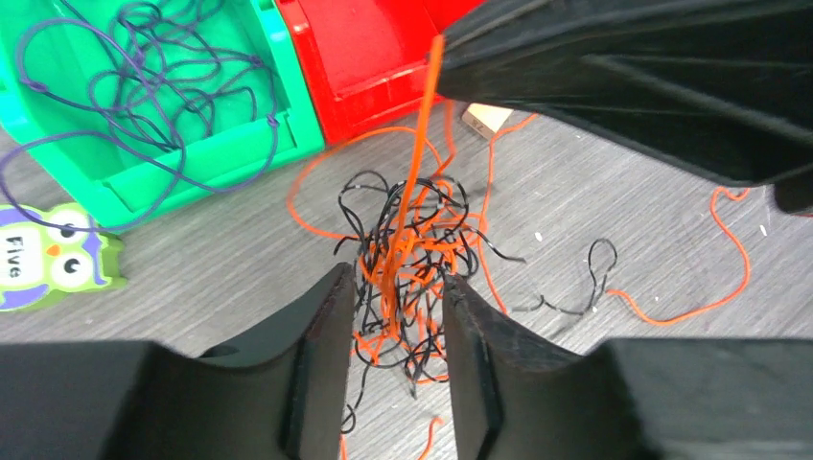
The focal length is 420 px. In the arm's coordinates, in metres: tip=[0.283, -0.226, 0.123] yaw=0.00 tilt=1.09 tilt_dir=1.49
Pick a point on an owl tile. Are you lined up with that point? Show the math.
Owl tile: at (49, 253)
Going straight down, the gripper lands at: (372, 298)
Offset right in the picture: about -0.169 m
Offset up in the picture: about 0.020 m
Picture right, in the arm's axes = (cos(yaw), sin(yaw)) = (cos(0.00), sin(0.00)) = (1.000, 0.000)
Picture up, in the arm's axes = (-sin(yaw), cos(yaw)) = (0.000, 1.000)
Move = offset right * picture right + offset up * picture up = -0.169 * (1.000, 0.000) + 0.020 * (0.000, 1.000) = (-0.169, 0.020) m
Target = tip + move = (0.283, -0.226) + (-0.169, 0.020) = (0.114, -0.206) m
Length of the move = sqrt((-0.169)^2 + 0.020^2) = 0.170 m
Lined up (within 0.02 m)? 0.170 >= 0.02, so no
